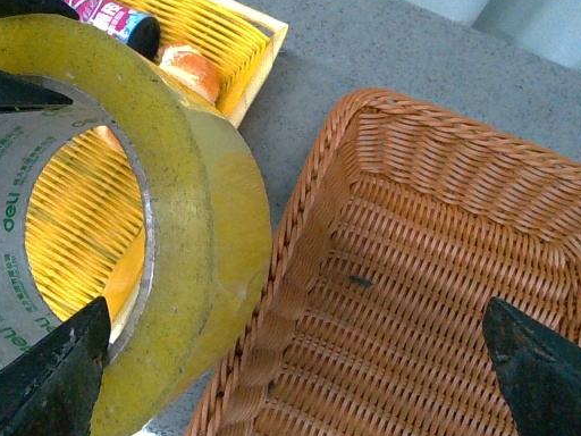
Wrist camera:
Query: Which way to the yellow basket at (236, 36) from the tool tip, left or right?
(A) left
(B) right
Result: A
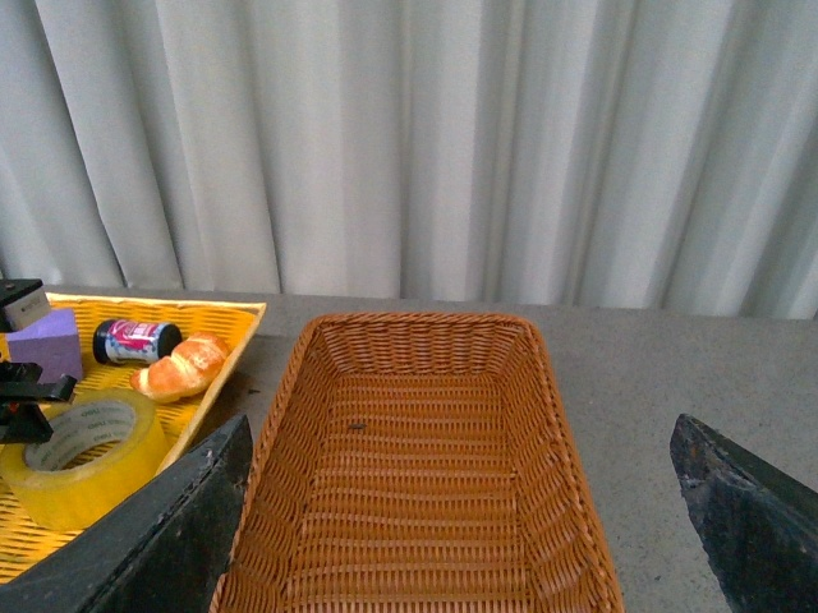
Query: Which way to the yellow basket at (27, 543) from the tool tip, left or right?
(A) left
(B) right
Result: A
